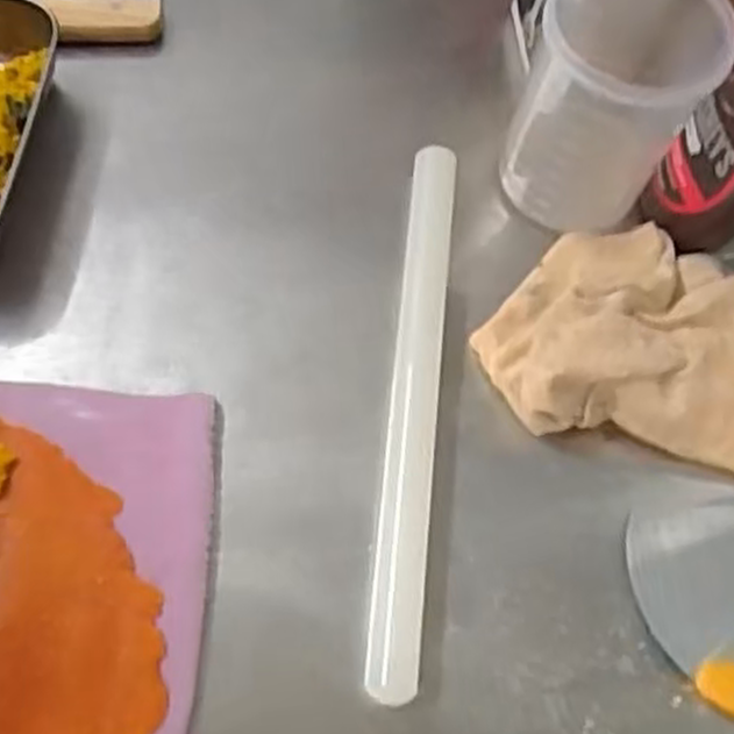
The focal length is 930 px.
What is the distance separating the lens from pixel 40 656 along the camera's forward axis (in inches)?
17.69

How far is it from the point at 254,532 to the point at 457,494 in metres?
0.115

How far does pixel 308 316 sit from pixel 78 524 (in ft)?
0.575

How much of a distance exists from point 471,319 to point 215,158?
0.194 m

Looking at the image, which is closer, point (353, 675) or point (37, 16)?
point (353, 675)

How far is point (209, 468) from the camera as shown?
507 mm

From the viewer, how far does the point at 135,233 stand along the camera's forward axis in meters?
0.568

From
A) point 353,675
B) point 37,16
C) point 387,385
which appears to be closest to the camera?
point 353,675

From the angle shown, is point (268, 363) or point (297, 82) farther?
point (297, 82)

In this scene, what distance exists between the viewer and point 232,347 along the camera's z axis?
53.9cm

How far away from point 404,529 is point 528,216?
0.737 feet

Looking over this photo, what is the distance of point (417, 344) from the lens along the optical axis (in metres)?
0.542

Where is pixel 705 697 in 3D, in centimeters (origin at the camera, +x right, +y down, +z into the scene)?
(16.8, 16.5, 47.9)

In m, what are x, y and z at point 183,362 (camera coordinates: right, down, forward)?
(-0.107, -0.003, 0.534)

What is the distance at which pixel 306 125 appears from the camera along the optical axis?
23.79 inches

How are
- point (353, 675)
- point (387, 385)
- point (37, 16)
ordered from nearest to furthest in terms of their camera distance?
point (353, 675) < point (387, 385) < point (37, 16)

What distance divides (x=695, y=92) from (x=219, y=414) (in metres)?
0.301

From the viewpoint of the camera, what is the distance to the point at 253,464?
1.680 feet

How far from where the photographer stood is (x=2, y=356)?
53.5cm

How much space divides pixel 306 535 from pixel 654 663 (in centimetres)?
19.0

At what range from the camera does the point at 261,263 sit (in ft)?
1.850

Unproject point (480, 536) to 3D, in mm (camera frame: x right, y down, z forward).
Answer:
(61, 92, 514)
